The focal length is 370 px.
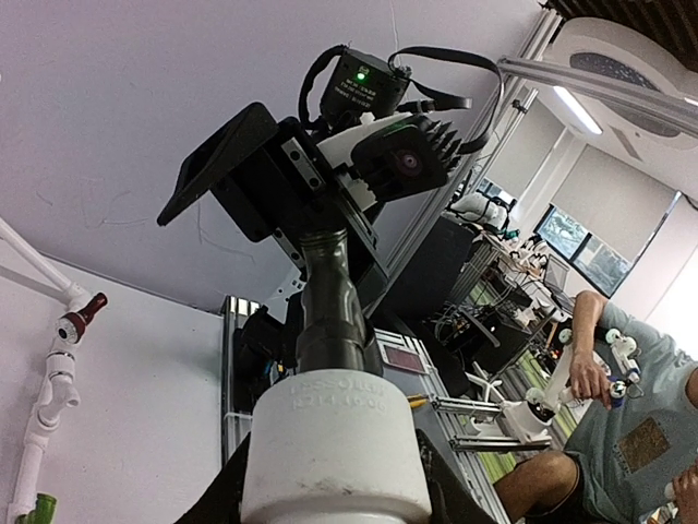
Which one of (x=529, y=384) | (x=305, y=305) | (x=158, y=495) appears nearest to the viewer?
(x=305, y=305)

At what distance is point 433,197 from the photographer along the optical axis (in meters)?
0.766

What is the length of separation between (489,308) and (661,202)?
3.444m

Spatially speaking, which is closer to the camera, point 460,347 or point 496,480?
point 496,480

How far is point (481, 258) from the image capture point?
117.37 inches

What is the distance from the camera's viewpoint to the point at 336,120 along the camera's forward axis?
264 millimetres

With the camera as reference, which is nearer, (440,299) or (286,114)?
(286,114)

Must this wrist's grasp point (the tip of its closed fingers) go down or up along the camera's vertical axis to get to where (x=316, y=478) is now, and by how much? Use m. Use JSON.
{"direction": "up", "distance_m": 0.017}

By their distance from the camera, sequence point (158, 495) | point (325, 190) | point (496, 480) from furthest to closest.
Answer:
point (496, 480)
point (158, 495)
point (325, 190)

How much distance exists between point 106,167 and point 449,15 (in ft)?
2.281

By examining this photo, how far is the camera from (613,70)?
2.044 m

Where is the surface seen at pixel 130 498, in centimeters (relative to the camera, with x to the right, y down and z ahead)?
(-27.5, 31.9, 36.3)

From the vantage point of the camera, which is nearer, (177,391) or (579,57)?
(177,391)

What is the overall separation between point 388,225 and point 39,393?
28.18 inches

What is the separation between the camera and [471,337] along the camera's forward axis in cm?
255.1

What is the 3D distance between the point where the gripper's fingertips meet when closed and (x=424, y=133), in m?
0.133

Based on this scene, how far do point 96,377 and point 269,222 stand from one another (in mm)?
476

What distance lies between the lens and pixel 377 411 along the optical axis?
64 millimetres

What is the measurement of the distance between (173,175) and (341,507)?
685 millimetres

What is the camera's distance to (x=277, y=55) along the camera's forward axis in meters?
0.558

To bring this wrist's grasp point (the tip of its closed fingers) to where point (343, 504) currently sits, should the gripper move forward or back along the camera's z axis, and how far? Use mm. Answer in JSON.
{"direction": "back", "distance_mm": 45}

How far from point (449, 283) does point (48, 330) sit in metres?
1.596

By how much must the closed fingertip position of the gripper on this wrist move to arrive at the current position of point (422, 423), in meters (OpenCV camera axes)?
(0.190, 0.330, 0.684)

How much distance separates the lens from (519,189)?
5215 millimetres

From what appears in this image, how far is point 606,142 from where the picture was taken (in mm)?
4055

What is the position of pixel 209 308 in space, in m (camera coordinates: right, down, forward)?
(-0.291, 0.119, 0.799)

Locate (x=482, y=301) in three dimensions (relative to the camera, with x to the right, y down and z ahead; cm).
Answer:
(141.7, 45.7, 347.3)
